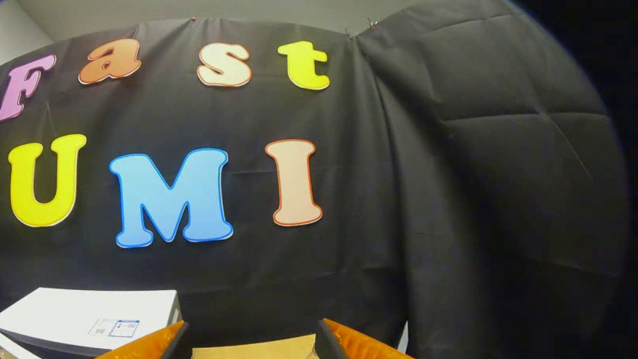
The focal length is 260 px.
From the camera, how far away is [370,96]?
0.904 metres

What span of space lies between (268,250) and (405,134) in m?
0.605

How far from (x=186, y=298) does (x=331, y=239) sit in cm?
50.8

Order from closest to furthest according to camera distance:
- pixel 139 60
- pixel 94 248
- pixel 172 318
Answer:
pixel 172 318 → pixel 94 248 → pixel 139 60

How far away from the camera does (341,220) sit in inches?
32.81

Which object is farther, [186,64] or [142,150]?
[186,64]

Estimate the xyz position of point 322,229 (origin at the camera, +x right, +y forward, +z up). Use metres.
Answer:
(0.014, 0.797, -0.180)

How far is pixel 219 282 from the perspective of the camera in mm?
624

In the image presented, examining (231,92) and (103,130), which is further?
(231,92)

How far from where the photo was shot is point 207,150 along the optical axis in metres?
0.669

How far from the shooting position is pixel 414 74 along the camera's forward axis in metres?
0.749

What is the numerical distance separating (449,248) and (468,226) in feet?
0.285

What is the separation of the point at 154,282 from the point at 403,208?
78.0 centimetres

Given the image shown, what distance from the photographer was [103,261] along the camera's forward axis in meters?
0.466

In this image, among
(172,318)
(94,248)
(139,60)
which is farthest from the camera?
(139,60)

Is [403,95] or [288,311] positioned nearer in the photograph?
[288,311]

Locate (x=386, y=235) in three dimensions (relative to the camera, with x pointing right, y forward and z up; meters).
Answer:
(0.228, 0.793, -0.198)

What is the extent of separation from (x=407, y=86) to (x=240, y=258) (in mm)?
833

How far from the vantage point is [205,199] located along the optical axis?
646 millimetres

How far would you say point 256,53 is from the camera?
31.79 inches

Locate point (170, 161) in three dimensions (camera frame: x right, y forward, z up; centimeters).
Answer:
(-40.8, 61.4, 7.3)

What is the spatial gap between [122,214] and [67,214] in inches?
7.16

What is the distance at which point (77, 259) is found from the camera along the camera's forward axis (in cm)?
41.9
